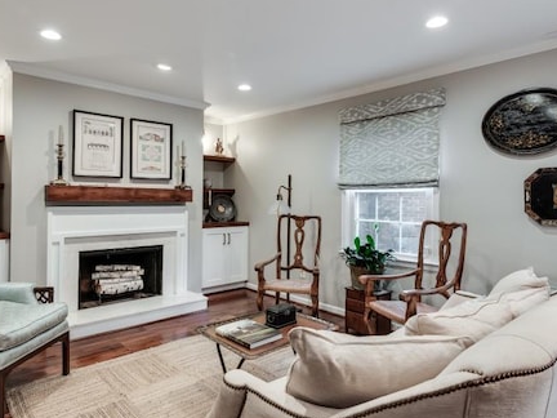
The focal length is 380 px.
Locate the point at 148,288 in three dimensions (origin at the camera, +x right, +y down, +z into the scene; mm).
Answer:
(-1570, 952, 4461)

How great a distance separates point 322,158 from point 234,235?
169 cm

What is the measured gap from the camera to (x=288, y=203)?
15.8 feet

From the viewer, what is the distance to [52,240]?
3466 millimetres

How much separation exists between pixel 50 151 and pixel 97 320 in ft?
5.50

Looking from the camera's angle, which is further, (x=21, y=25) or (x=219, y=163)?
(x=219, y=163)

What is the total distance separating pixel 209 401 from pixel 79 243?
2199 mm

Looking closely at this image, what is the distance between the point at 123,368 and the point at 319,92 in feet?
10.8

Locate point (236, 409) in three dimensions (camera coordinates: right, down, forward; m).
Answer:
(-0.15, 0.68, 1.29)

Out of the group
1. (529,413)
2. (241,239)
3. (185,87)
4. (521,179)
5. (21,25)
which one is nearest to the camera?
(529,413)

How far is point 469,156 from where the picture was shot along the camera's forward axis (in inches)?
131

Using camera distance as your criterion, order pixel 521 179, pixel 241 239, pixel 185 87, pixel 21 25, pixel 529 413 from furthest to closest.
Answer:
pixel 241 239 > pixel 185 87 > pixel 521 179 > pixel 21 25 > pixel 529 413

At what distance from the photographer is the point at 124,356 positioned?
10.0ft

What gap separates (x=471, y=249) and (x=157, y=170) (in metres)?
3.24

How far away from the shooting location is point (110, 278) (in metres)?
4.05

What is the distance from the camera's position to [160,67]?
11.1 ft

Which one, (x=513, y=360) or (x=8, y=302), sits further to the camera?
(x=8, y=302)

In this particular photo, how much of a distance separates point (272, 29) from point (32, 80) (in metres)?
2.34

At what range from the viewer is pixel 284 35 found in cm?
277

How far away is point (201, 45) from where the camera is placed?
293 centimetres

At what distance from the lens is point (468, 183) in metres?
3.36

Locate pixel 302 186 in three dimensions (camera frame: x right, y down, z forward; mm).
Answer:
(278, -280, 4689)
